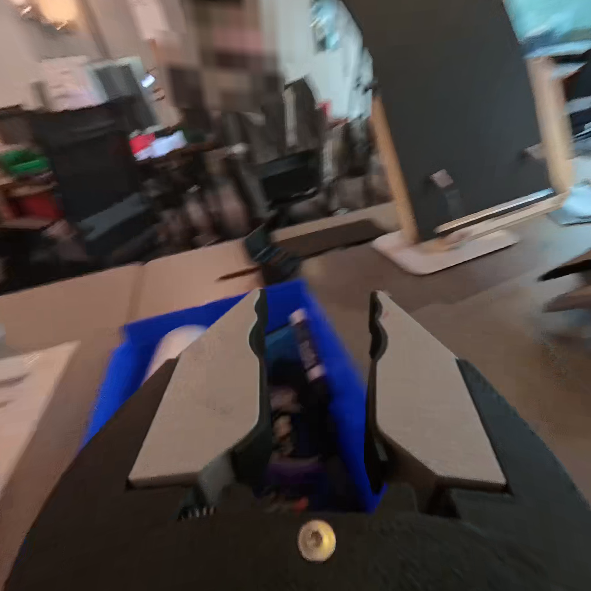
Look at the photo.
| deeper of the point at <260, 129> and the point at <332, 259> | the point at <260, 129> |
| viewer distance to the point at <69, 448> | 35.9 cm |
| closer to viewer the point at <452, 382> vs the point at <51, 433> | the point at <452, 382> |
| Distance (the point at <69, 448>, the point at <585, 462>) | 52.0 cm |
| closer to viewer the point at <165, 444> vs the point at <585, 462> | the point at <165, 444> |
